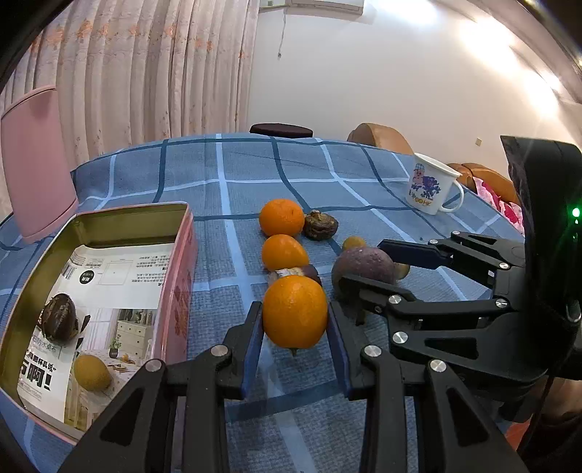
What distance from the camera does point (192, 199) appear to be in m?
0.284

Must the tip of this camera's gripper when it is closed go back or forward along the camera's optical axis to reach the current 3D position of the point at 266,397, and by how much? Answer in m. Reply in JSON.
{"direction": "back", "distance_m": 0.019}

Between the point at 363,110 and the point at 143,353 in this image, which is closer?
the point at 143,353

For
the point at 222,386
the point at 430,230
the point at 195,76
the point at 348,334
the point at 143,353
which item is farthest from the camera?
the point at 195,76

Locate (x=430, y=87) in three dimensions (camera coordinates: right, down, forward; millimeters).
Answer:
(1557, -1849, 1661)

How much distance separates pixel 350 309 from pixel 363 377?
0.098m

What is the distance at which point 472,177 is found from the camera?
1756 millimetres

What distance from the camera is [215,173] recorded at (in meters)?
0.341

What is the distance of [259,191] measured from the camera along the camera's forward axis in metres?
0.321

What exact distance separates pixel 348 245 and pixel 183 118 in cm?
161.3

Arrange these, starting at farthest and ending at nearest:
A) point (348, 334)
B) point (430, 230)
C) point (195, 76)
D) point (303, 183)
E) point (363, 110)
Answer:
point (363, 110), point (195, 76), point (303, 183), point (430, 230), point (348, 334)

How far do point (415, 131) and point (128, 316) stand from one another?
2842 mm

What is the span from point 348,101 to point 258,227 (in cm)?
250.9

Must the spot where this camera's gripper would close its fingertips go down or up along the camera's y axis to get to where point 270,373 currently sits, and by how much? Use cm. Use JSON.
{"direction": "down", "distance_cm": 4.2}

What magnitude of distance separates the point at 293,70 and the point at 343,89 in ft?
1.985

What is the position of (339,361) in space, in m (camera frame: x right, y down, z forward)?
(0.019, 0.044, 0.080)

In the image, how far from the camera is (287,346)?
0.337ft

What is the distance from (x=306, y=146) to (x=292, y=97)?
226.1 cm

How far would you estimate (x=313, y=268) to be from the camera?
16.3cm

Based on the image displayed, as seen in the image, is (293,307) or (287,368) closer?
(293,307)

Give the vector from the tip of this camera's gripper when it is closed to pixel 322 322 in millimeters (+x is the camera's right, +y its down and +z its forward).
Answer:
(15, 0, -25)

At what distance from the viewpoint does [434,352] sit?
7.3 cm

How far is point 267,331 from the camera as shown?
0.105 metres

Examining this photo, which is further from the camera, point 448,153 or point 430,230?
point 448,153

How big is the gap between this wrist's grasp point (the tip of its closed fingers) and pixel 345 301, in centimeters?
5.3

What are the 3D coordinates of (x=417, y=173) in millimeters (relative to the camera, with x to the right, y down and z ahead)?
(226, -142, 346)

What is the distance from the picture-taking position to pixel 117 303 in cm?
13.8
